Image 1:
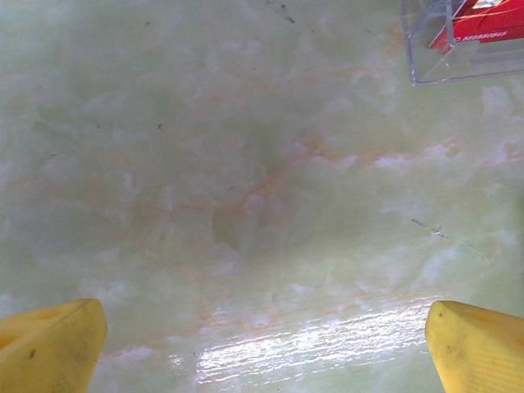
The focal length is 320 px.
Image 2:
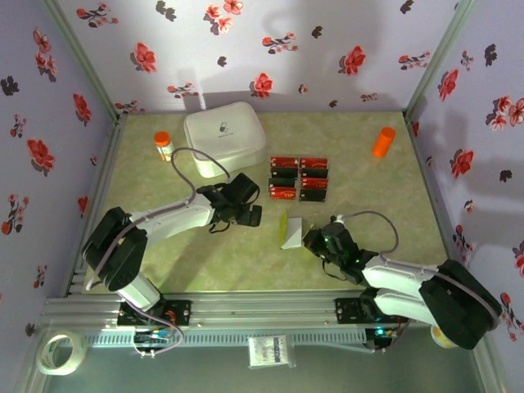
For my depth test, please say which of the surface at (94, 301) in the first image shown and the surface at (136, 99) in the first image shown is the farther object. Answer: the surface at (136, 99) in the first image shown
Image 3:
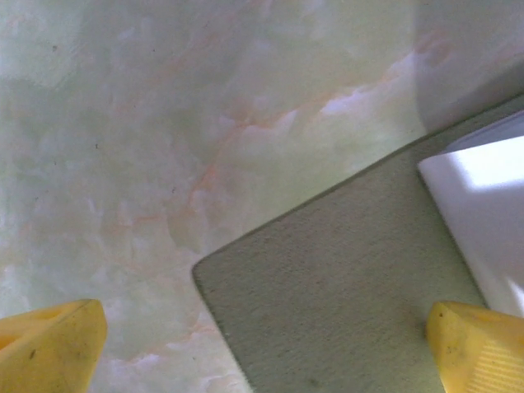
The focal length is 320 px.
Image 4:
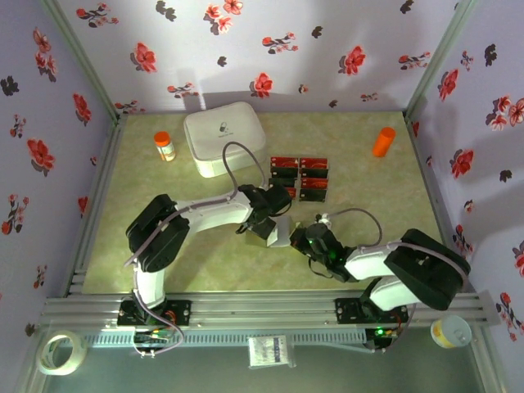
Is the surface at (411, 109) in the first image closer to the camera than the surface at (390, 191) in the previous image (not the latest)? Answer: no
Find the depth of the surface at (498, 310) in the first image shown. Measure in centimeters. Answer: roughly 15.8 centimetres
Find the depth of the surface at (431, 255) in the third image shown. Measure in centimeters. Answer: roughly 10.4 centimetres
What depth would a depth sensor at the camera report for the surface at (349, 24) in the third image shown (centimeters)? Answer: roughly 10.5 centimetres
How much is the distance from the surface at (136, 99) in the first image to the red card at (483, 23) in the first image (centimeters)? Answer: roughly 15.5 centimetres
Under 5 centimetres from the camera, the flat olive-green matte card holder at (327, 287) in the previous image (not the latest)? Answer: no
